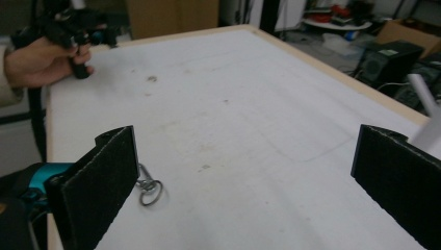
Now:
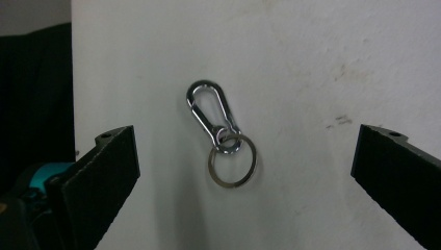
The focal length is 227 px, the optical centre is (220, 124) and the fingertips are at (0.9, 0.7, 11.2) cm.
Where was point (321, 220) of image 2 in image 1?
[202, 211]
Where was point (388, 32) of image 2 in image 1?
[220, 129]
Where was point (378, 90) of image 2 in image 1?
[219, 151]
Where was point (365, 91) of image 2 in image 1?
[214, 153]
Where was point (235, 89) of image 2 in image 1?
[150, 164]
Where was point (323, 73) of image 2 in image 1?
[194, 150]
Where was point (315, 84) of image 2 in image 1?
[190, 155]
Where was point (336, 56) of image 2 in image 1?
[198, 142]
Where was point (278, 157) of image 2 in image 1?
[176, 189]
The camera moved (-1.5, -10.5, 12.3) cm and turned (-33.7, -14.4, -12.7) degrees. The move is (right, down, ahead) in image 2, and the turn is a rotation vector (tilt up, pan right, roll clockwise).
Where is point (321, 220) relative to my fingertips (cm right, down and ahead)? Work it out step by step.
Same point in image 1: (202, 211)
Lens distortion: small
With the camera's turn undone = (202, 211) rotated by (33.7, 14.4, 12.7) degrees = (257, 74)
Parallax in y = 74 − 220 = -146 px
Pixels from centre = 74 − 124 = -50 px
Depth = (focal length × move down − pixels from centre × move ahead) ÷ parallax = (227 × (-10.5) − (-50) × 12.3) ÷ (-146) = (-2383.5 − (-615)) ÷ (-146) = -1768.5 ÷ (-146) = 12.1 cm
Right of the camera = (x − centre x) × depth ÷ focal length = (321 − 220) × 12.1 ÷ 227 = 5.4 cm
Down from the camera = (y − centre y) × depth ÷ focal length = (220 − 124) × 12.1 ÷ 227 = 5.1 cm
Offset = (right, down, depth) − fingertips = (5.4, 5.1, 12.1) − (0.9, 0.7, 11.2) = (4.5, 4.4, 0.9) cm
If I closed now, would that point be between the fingertips? no
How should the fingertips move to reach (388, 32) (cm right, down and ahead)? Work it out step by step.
Same point in image 1: (220, 129)
Lens distortion: small
With the camera's turn undone = (220, 129) rotated by (33.7, 14.4, 12.7) degrees = (301, -15)
Parallax in x = 301 − 388 = -87 px
Pixels from centre = 301 − 220 = 81 px
Depth = (focal length × move right − pixels from centre × move ahead) ÷ parallax = (227 × (-1.5) − 81 × 12.3) ÷ (-87) = (-340.5 − 996.3) ÷ (-87) = -1336.8 ÷ (-87) = 15.4 cm
Right of the camera ≈ 11.6 cm
Down from the camera ≈ -6.3 cm
Offset = (right, down, depth) − fingertips = (11.6, -6.3, 15.4) − (0.9, 0.7, 11.2) = (10.7, -7.0, 4.2) cm
If I closed now, would that point be between the fingertips? no
